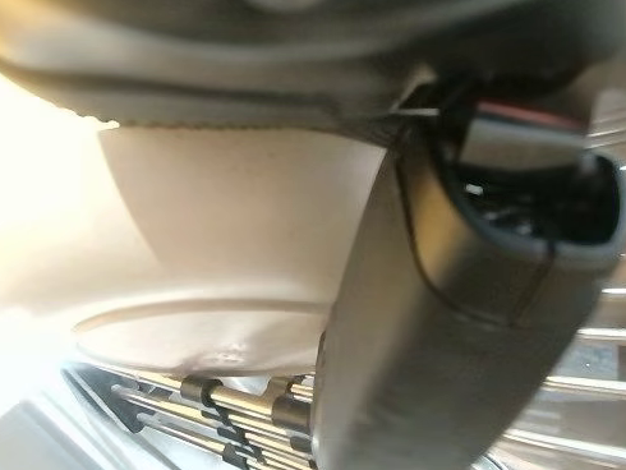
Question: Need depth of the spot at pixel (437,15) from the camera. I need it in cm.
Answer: About 5.2 centimeters

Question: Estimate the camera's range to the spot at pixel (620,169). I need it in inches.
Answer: About 2.4 inches

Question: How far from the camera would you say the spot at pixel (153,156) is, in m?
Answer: About 0.082 meters

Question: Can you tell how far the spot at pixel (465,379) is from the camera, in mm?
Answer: About 67 millimeters

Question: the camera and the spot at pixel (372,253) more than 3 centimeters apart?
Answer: Yes

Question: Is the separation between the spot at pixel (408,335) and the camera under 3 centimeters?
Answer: No

